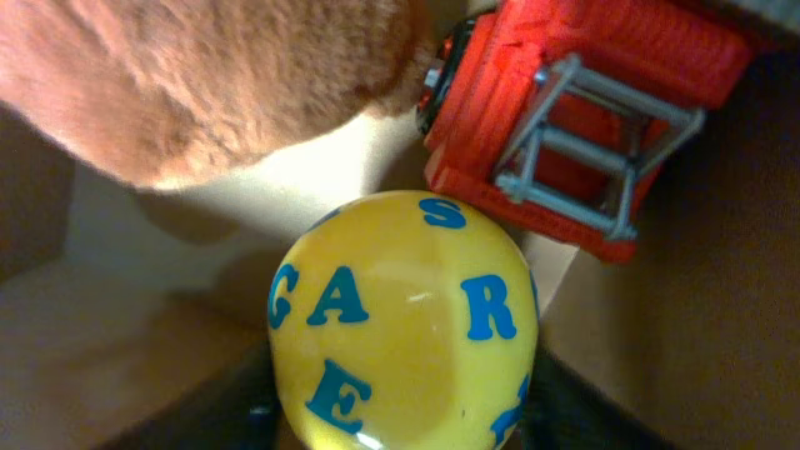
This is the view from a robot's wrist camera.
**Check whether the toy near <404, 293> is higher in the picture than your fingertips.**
Yes.

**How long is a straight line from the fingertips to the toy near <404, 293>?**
3.4 cm.

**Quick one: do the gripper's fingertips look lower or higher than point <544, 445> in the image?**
Higher.

